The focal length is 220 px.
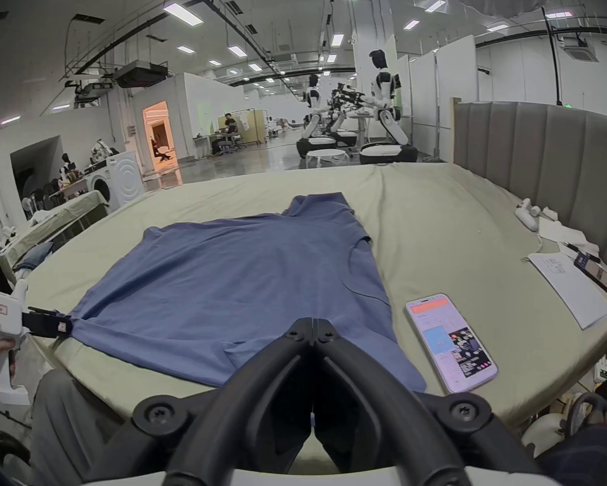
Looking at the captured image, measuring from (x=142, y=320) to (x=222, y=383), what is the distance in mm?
198

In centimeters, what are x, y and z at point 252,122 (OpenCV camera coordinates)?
(-183.0, -421.8, 691.6)

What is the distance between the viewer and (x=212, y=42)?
5.480 metres

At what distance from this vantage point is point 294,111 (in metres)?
7.067

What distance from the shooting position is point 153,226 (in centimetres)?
66.6

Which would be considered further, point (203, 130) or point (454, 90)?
point (203, 130)

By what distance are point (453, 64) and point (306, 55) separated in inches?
276.03

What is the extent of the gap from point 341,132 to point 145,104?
6935 millimetres

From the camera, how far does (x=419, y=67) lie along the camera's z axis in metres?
2.630

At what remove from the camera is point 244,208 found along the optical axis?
69.3cm

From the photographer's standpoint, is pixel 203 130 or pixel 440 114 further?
pixel 203 130

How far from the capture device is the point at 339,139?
14.971 feet

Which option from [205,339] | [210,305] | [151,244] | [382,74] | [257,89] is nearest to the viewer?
[205,339]

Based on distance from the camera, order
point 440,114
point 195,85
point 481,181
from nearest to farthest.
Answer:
1. point 481,181
2. point 440,114
3. point 195,85

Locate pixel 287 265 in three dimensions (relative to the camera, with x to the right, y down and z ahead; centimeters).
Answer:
(-3.0, 4.1, 39.9)

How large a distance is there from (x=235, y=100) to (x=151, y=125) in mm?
3377

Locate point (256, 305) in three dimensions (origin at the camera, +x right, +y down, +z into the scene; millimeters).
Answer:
(-70, 94, 320)

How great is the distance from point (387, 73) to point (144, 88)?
8.099 m

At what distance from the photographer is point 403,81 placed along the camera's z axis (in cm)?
334.3

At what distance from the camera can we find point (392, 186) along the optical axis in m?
0.746

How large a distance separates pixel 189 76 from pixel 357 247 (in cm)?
844.2

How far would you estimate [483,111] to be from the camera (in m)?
0.624
